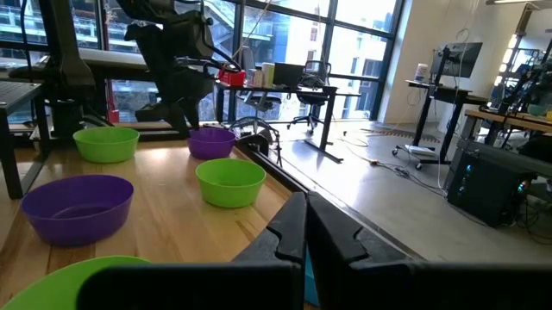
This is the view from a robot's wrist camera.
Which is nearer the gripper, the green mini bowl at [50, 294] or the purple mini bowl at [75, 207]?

The green mini bowl.

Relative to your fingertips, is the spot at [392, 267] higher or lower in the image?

Lower.

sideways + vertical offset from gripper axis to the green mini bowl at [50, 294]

Left 200 mm, down 131 mm.

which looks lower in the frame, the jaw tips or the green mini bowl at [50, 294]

The green mini bowl at [50, 294].

